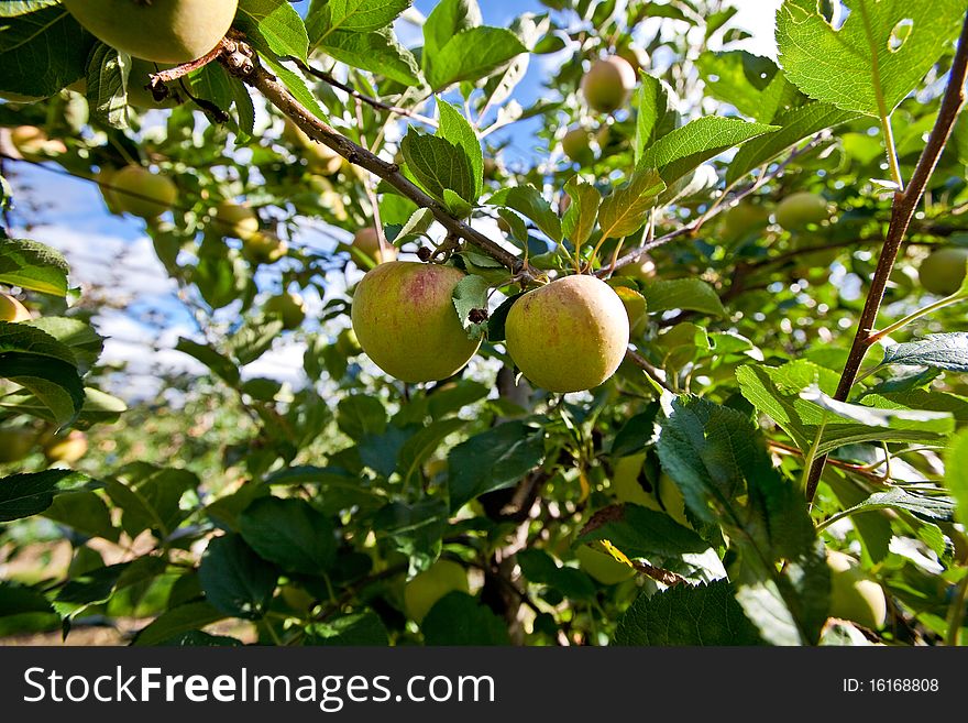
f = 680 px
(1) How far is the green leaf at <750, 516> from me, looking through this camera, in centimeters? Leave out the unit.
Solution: 25.8
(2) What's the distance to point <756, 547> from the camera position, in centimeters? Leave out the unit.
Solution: 24.9
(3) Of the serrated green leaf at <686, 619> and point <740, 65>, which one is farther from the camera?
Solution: point <740, 65>
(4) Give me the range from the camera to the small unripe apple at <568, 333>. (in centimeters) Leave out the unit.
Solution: 30.9
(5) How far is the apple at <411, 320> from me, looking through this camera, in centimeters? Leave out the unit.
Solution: 33.6
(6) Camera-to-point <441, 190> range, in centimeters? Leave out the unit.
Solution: 35.1
